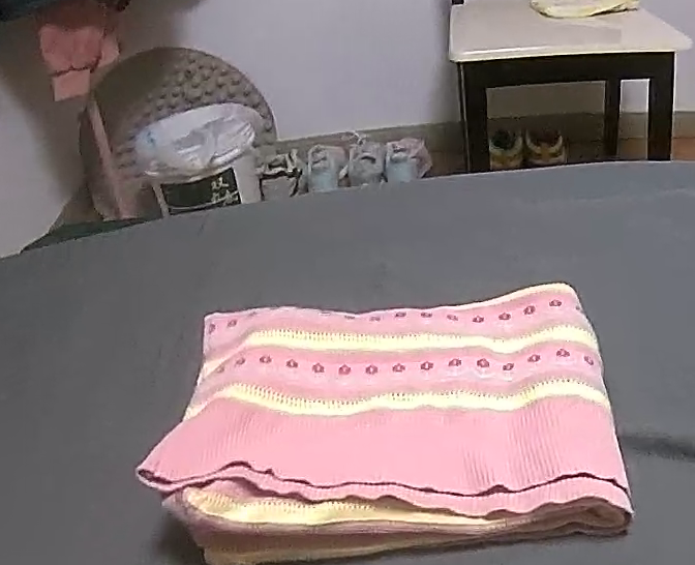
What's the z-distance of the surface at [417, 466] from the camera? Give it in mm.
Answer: 406mm
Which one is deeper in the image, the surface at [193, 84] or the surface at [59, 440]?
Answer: The surface at [193, 84]
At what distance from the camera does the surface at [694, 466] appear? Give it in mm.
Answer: 392mm
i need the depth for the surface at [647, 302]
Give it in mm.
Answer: 518mm
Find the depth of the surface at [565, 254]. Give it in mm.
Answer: 585mm
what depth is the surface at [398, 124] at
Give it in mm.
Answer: 1916mm
